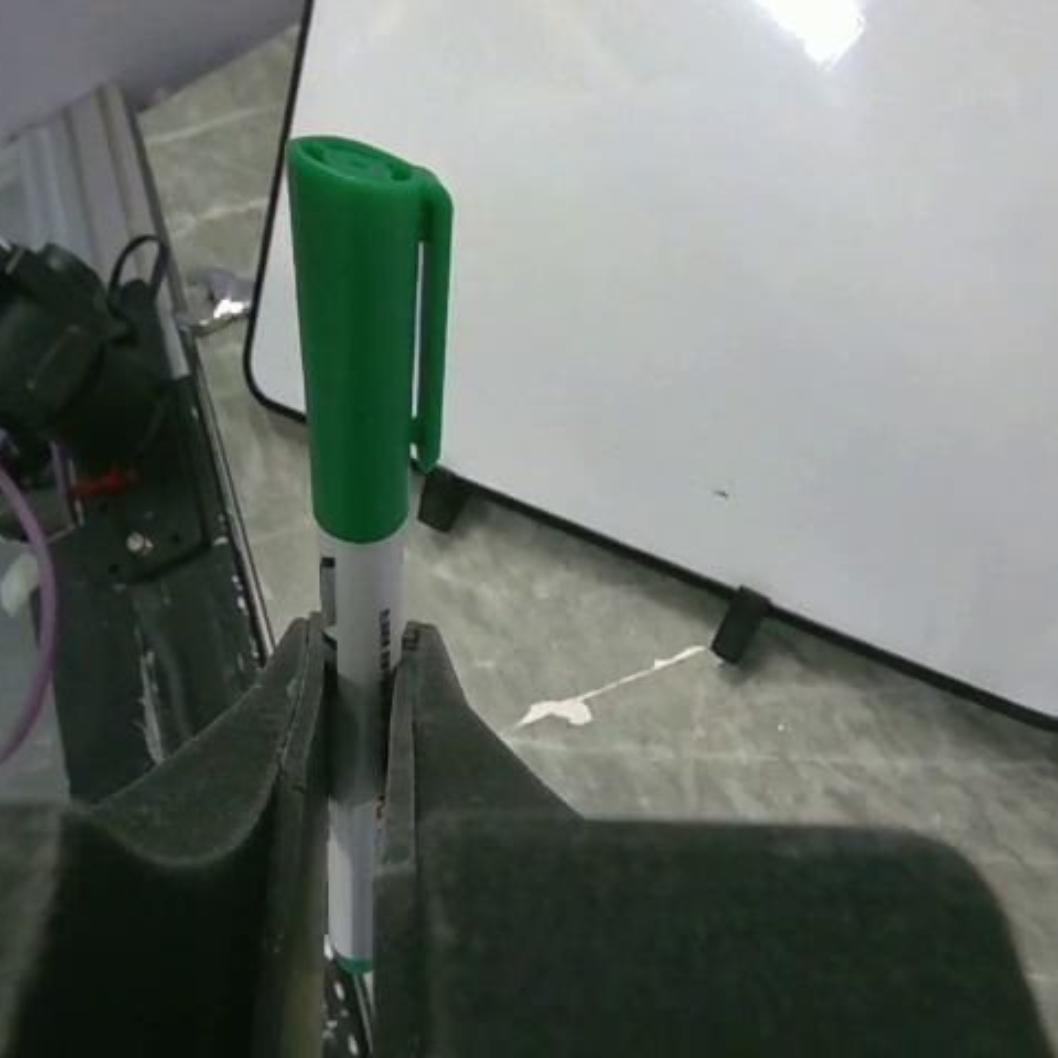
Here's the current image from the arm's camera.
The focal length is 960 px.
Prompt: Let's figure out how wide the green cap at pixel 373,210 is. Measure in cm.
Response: 1.5 cm

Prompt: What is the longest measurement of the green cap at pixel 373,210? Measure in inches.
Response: 1.6 in

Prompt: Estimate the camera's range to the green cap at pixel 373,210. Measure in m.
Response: 0.084 m

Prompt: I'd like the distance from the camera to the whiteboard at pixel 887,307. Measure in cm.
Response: 34.1 cm

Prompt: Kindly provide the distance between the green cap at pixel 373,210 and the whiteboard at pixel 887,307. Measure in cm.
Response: 31.5 cm

